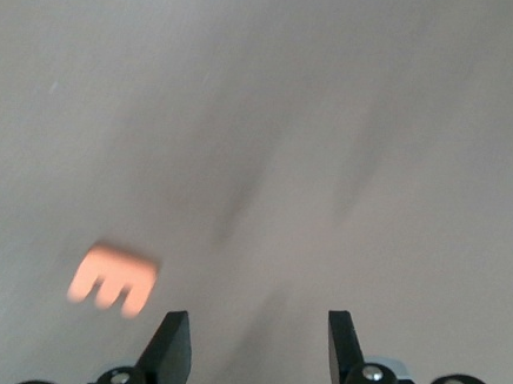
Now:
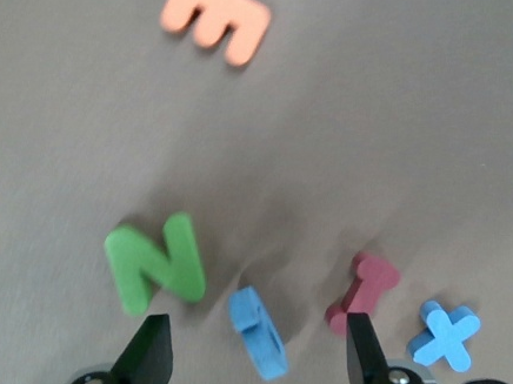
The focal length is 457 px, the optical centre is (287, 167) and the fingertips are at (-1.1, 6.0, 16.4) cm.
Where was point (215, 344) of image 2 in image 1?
out of view
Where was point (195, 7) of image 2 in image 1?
[96, 279]
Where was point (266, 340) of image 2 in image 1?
out of view
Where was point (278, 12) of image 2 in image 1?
[162, 265]
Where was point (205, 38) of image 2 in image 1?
[104, 301]
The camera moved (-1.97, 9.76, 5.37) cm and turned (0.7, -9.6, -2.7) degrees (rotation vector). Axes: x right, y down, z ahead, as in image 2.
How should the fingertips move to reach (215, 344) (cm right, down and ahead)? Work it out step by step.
Same point in image 1: out of view, so can't triangulate
Estimated depth ≈ 17.3 cm
Right of the camera = (x − centre x) × depth / focal length = (215 − 287) × 17.3 / 457 = -2.7 cm
Down from the camera = (y − centre y) × depth / focal length = (344 − 167) × 17.3 / 457 = 6.7 cm
From the fingertips = (right, down, depth) − fingertips = (-2.7, 6.7, 17.3) − (-1.1, 6.0, 16.4) = (-1.6, 0.7, 0.9) cm
Would closing now pinch that exact spot? maybe
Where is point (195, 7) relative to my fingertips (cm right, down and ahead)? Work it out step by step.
Same point in image 1: (96, 279)
Lens distortion: small
With the camera's turn undone = (96, 279) rotated by (-0.7, 9.6, 2.7) degrees = (176, 272)
Shift in y = 272 − 7 = 265 px
Pixels from centre = 272 − 167 = 105 px
Depth = (focal length × move down − pixels from centre × move ahead) / shift = (457 × 9.76 − 105 × 5.37) / 265 = (4460.32 − 563.85) / 265 = 3896.47 / 265 = 14.7 cm
Right of the camera = (x − centre x) × depth / focal length = (195 − 287) × 14.7 / 457 = -3.0 cm
Down from the camera = (y − centre y) × depth / focal length = (7 − 167) × 14.7 / 457 = -5.1 cm
From the fingertips = (right, down, depth) − fingertips = (-3.0, -5.1, 14.7) − (-1.1, 6.0, 16.4) = (-1.9, -11.1, -1.7) cm
Would closing now pinch that exact spot? no
